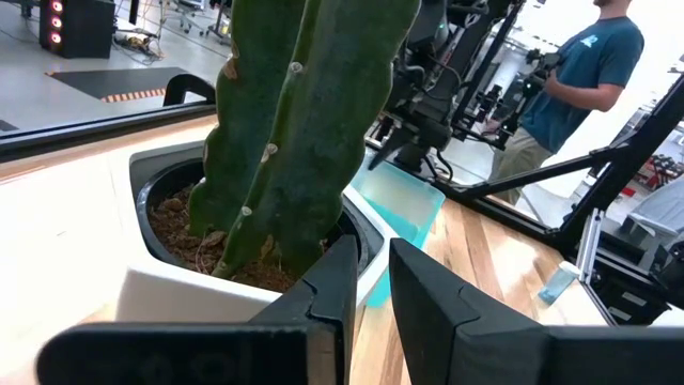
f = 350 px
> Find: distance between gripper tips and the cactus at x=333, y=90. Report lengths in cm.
6.8
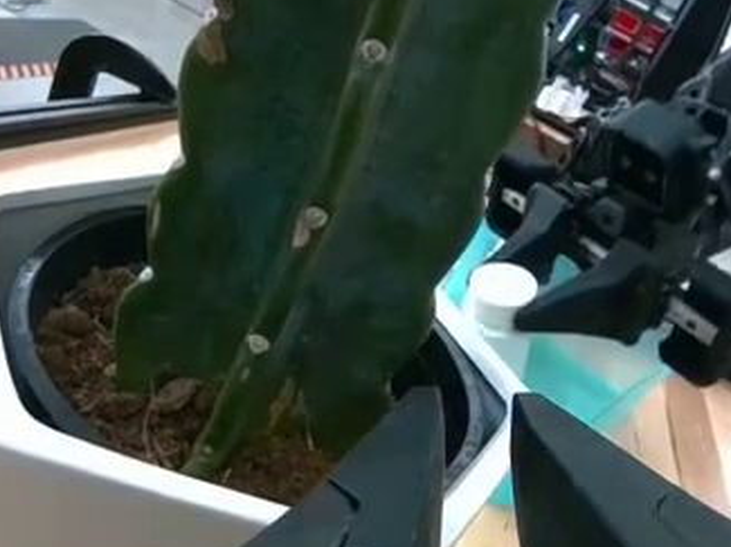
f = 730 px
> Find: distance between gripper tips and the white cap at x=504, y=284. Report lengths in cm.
28.2
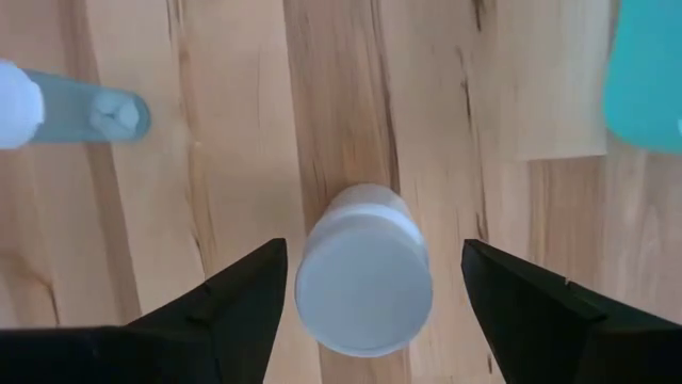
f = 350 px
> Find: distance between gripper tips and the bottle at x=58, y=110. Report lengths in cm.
11.1
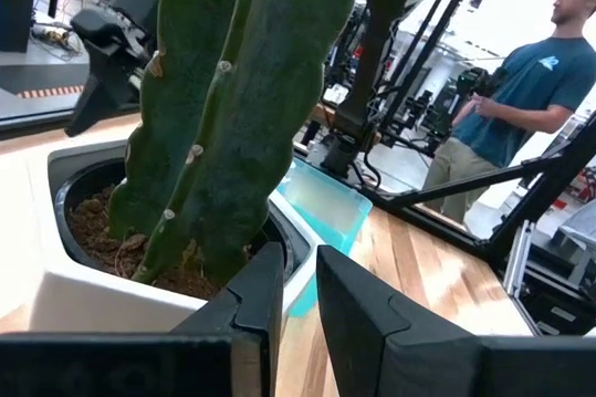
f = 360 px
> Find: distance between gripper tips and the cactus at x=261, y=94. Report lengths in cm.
6.6
